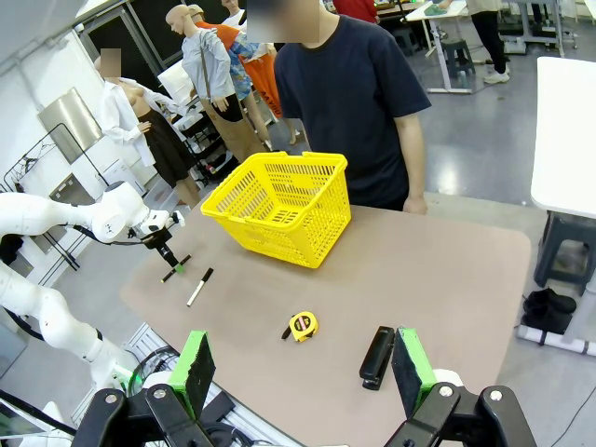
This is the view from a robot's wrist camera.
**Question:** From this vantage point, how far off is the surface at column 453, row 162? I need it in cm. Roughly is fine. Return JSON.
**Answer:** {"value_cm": 234}

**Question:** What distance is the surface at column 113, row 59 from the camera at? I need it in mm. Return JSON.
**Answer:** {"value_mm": 2118}

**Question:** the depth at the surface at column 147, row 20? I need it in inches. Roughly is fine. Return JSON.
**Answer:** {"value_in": 139}

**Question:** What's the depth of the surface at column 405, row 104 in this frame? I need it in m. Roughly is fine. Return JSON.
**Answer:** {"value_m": 0.82}

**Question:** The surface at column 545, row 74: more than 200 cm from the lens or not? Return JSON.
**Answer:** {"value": false}

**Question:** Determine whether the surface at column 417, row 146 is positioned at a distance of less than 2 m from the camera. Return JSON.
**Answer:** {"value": true}

